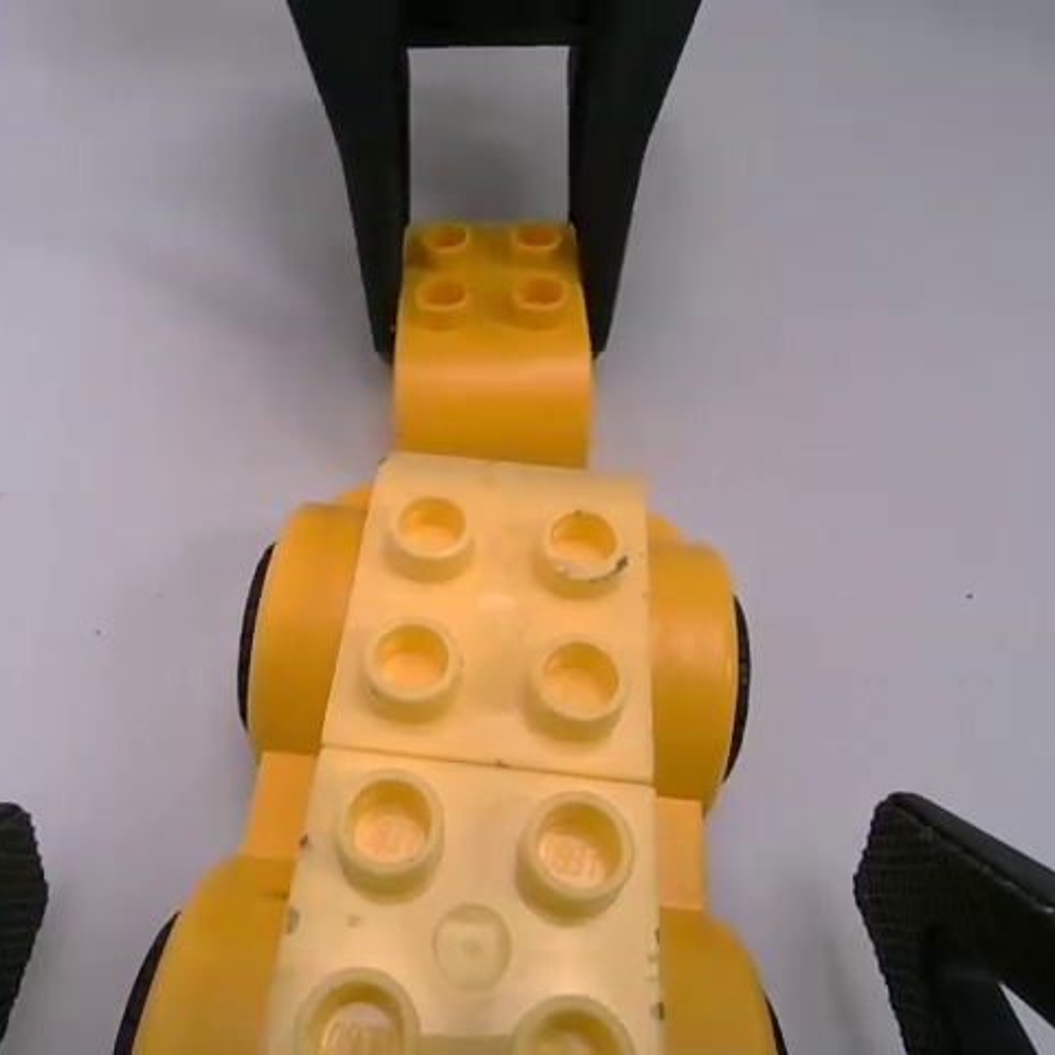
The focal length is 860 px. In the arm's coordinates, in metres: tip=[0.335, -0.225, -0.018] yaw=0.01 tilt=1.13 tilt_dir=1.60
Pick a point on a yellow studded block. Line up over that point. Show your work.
Yellow studded block: at (497, 636)
Spot straight below the gripper: (454, 847)
Error right in the image ≈ 0.005 m
Error up in the image ≈ 0.014 m
Image right, in the arm's axes = (cos(yaw), sin(yaw)) = (cos(0.01), sin(0.01)) = (1.000, 0.010)
Image up, in the arm's axes = (-sin(yaw), cos(yaw)) = (-0.010, 1.000)
Move = error right · image right + error up · image up = 0.005 · (1.000, 0.010) + 0.014 · (-0.010, 1.000) = (0.005, 0.014) m
Goal = tip + move = (0.335, -0.225) + (0.005, 0.014) = (0.340, -0.211) m
Length of the move = √(0.005² + 0.014²) = 0.015 m
Lined up before moving (within 0.02 m)? 0.015 < 0.02, so yes
